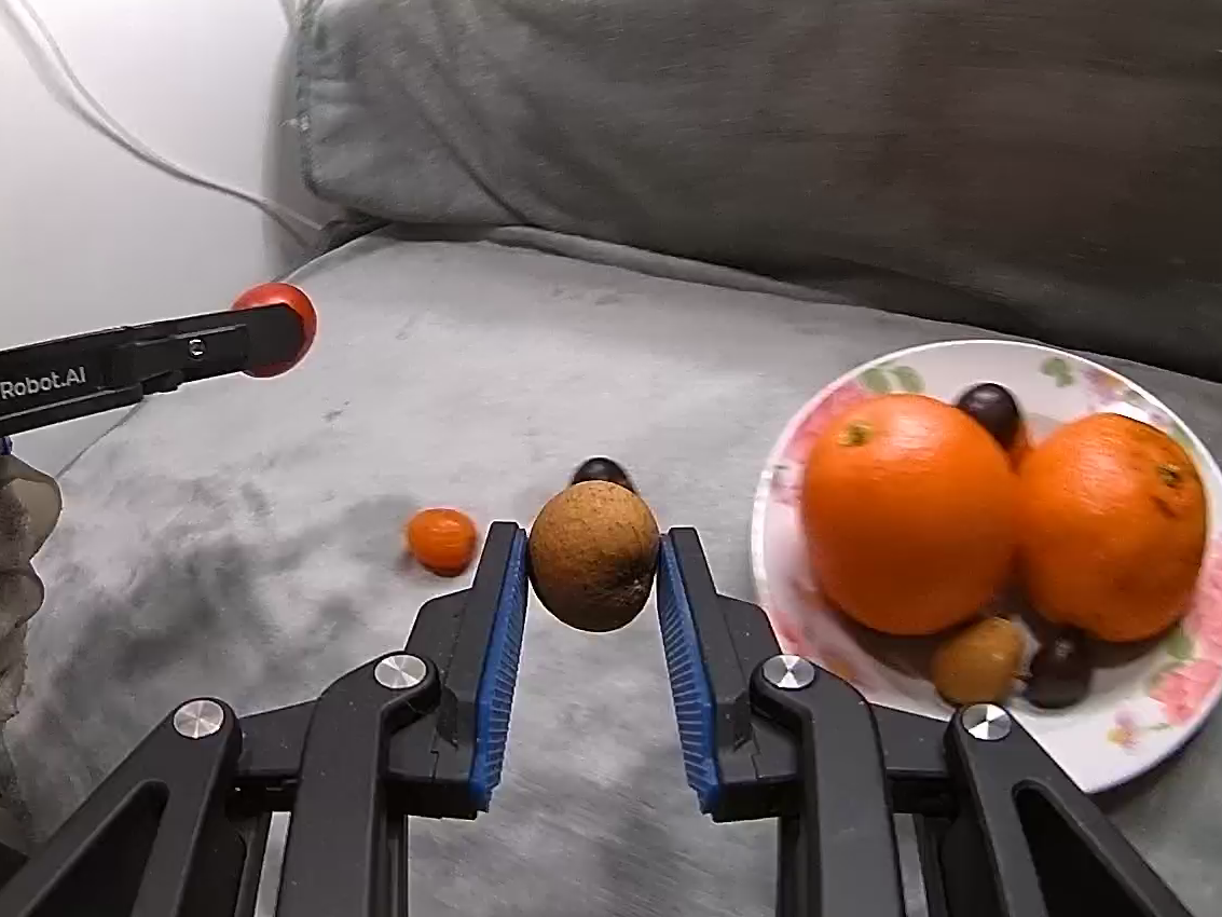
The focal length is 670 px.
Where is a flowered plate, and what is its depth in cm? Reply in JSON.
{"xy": [1098, 744], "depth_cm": 11.7}
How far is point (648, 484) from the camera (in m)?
0.262
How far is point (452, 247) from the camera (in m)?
0.462
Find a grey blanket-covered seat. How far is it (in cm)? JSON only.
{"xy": [1110, 141], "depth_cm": 20.0}
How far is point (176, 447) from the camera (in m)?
0.350
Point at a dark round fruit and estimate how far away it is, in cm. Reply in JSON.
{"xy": [990, 404], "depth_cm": 18.1}
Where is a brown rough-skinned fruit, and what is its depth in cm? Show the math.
Pixel: (594, 535)
Edges: (581, 628), (602, 481)
Span in pixels = √((602 − 581)² + (628 − 481)²) = 148 px
True span ≈ 2.8 cm
Depth = focal length × true span ÷ span in pixels = 670 × 2.8 ÷ 148 = 12.7 cm
